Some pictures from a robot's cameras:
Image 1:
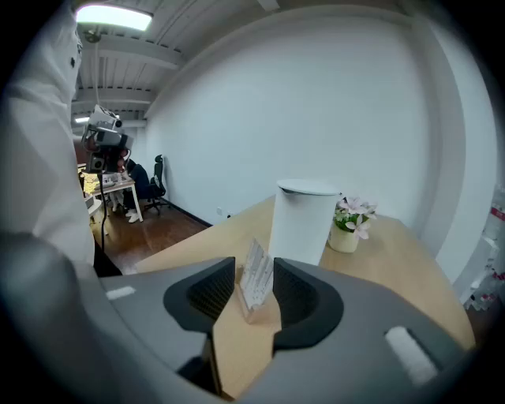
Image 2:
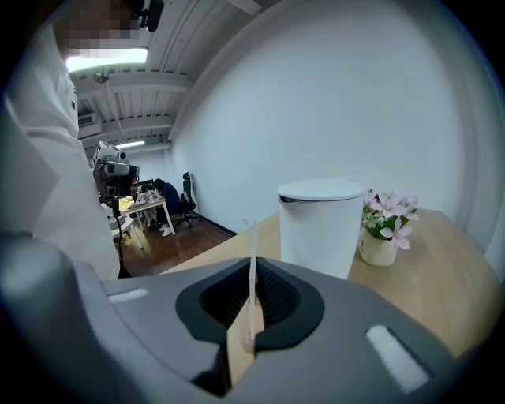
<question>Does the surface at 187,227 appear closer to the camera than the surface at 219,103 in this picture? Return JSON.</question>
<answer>{"answer": false}</answer>
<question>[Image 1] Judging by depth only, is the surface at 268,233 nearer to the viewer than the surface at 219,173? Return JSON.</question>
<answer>{"answer": true}</answer>
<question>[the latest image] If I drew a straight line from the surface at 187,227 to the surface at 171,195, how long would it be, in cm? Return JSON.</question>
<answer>{"answer_cm": 79.2}</answer>
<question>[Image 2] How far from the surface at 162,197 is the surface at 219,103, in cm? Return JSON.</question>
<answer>{"answer_cm": 200.4}</answer>
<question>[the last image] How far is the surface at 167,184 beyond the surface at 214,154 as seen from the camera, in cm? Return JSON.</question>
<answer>{"answer_cm": 58.4}</answer>
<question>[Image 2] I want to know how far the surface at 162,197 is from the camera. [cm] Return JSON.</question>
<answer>{"answer_cm": 207.9}</answer>
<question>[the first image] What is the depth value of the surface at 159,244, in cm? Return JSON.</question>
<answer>{"answer_cm": 132.7}</answer>
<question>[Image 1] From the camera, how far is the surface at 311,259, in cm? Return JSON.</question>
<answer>{"answer_cm": 22.3}</answer>
